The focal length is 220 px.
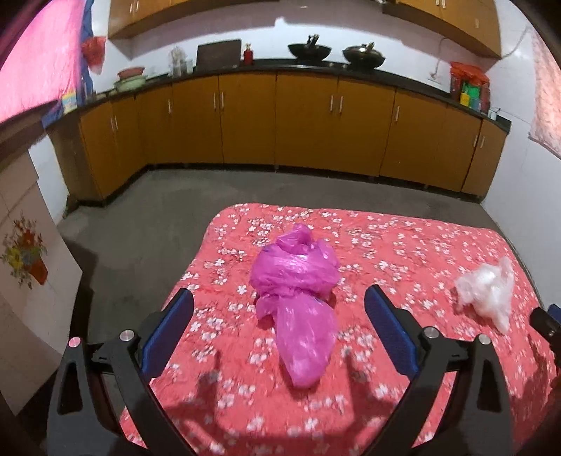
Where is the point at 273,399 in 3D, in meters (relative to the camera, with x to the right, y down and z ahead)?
(-0.005, 0.125, 0.121)

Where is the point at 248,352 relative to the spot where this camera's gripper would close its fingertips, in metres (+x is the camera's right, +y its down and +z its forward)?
(-0.025, 0.065, 0.021)

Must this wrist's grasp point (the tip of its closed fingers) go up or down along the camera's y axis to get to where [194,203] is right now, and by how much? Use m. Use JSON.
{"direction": "up", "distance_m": 0.182}

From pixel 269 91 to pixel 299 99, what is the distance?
195mm

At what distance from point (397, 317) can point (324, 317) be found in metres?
0.06

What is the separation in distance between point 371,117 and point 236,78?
2.917 feet

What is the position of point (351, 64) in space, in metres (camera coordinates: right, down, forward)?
(0.503, -1.170, 1.151)

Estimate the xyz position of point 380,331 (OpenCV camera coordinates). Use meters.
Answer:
(0.049, 0.050, 0.088)

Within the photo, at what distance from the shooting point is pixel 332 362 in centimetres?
14.4

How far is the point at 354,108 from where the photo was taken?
114.2 centimetres

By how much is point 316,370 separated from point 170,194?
1.46 metres

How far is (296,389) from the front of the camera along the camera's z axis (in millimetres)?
128

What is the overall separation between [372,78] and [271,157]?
882 mm

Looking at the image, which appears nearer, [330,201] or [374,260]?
[374,260]

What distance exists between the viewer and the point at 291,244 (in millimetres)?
175

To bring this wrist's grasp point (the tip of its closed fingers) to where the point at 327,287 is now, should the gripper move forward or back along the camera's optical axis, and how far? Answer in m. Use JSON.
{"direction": "forward", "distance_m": 0.025}

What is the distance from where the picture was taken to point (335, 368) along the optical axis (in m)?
0.14

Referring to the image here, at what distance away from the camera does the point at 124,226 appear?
103.7 centimetres

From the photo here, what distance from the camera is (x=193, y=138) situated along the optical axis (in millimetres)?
1394

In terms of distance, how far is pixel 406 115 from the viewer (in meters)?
1.09

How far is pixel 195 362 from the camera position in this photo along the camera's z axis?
0.14 metres

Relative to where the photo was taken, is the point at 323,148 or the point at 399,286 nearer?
the point at 399,286

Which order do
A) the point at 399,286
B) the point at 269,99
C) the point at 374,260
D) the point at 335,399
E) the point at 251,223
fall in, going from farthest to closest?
the point at 269,99 → the point at 251,223 → the point at 374,260 → the point at 399,286 → the point at 335,399

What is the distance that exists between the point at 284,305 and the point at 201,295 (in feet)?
0.32

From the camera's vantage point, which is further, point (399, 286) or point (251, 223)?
point (251, 223)

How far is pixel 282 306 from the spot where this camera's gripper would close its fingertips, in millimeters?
19

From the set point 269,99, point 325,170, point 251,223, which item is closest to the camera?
point 251,223
